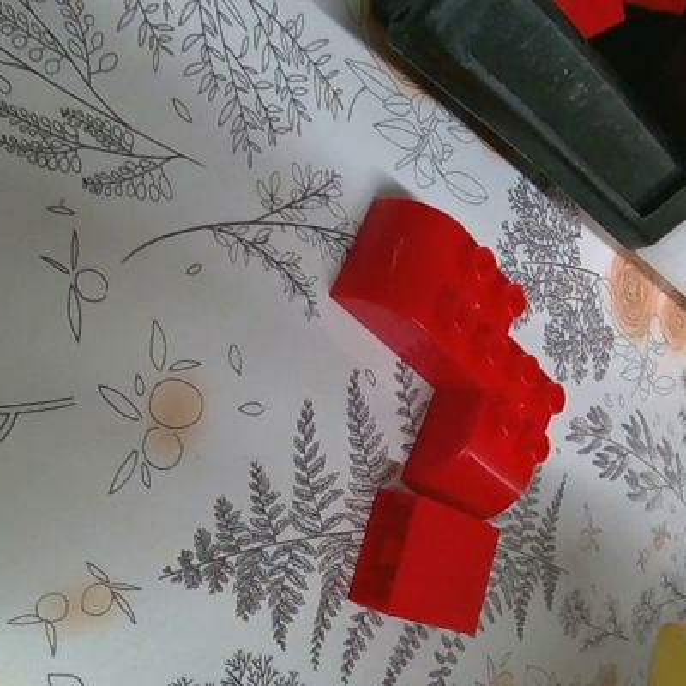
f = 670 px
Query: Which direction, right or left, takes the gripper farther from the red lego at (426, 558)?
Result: left
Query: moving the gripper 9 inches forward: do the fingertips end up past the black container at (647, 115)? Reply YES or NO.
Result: YES
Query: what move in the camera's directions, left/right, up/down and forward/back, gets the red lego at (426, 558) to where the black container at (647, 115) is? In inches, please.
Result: 2.4 inches right, then 4.7 inches up, then 0.2 inches forward
